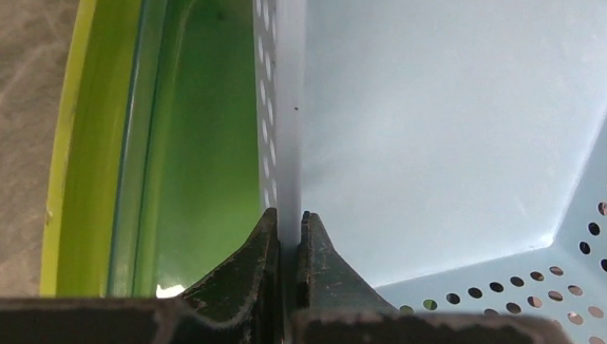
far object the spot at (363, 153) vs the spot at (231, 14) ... The spot at (231, 14)
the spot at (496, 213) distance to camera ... 10.2 in
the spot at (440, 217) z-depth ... 9.7 in
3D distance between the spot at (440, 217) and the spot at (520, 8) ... 4.4 in
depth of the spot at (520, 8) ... 7.8 in
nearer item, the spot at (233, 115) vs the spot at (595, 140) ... The spot at (595, 140)
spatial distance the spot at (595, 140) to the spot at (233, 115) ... 10.5 in
